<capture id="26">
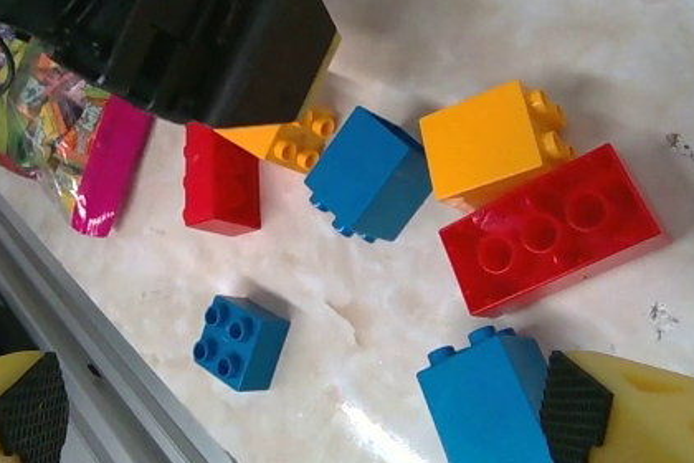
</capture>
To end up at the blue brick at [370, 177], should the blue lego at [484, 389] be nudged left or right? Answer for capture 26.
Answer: Left
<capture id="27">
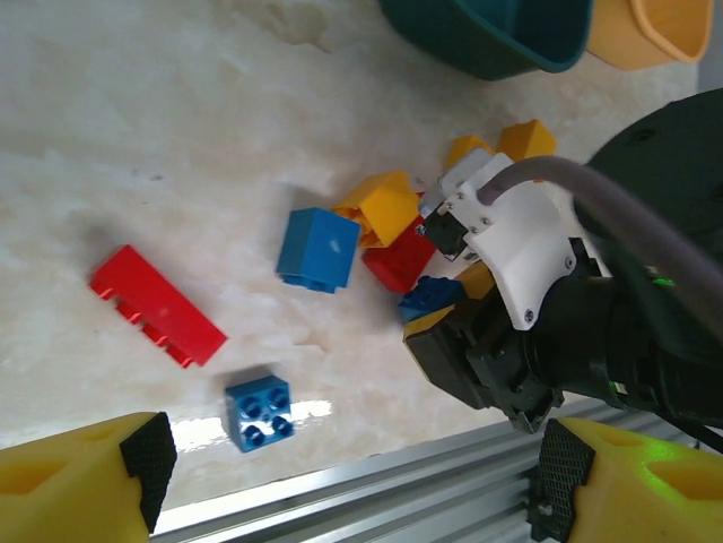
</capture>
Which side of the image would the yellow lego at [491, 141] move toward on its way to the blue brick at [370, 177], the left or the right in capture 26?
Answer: Left
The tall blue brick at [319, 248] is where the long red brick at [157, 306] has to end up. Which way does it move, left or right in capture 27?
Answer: Right
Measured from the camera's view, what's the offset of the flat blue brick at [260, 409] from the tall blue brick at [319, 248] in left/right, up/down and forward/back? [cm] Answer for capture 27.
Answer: 3.1 cm to the left, 8.7 cm down and 0.4 cm back
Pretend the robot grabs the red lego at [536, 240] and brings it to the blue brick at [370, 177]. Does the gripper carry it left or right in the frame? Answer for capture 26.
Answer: Left
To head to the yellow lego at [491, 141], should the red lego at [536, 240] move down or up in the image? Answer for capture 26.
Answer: Up
